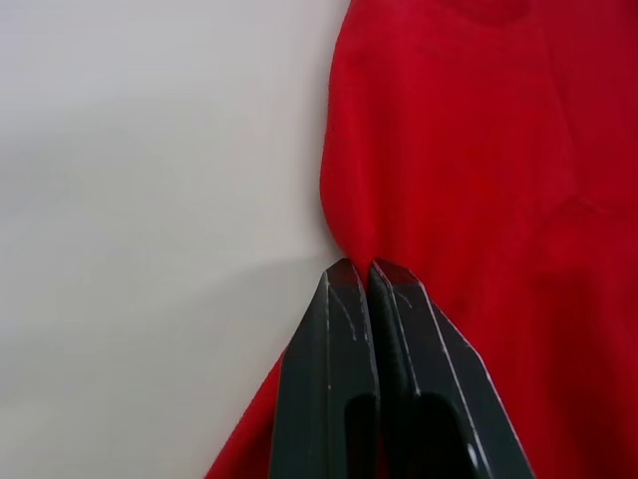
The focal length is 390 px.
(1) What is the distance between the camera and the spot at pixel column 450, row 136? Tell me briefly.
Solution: 118 millimeters or so.
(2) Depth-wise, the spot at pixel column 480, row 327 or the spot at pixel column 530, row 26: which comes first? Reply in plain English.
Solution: The spot at pixel column 480, row 327, by the look of it.
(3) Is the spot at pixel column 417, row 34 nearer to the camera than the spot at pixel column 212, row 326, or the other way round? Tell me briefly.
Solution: The spot at pixel column 212, row 326.
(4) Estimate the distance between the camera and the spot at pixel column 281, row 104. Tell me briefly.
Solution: About 119 millimeters from the camera.
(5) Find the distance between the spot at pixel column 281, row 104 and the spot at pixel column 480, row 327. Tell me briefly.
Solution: Around 84 millimeters.
